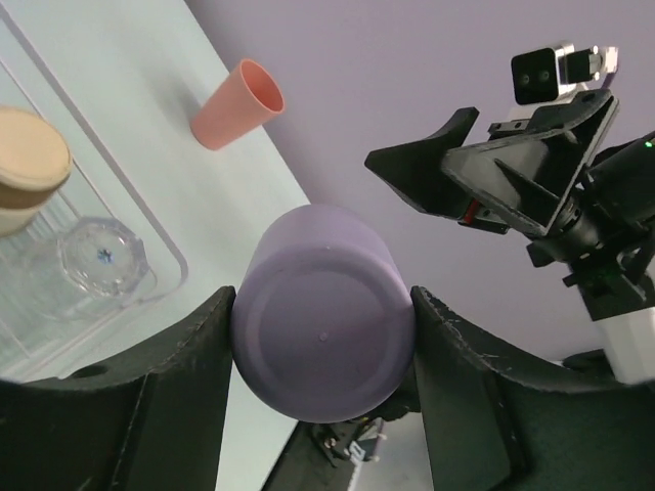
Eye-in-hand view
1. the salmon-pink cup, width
72 mm
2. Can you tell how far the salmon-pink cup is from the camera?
549 mm
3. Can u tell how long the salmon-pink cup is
146 mm
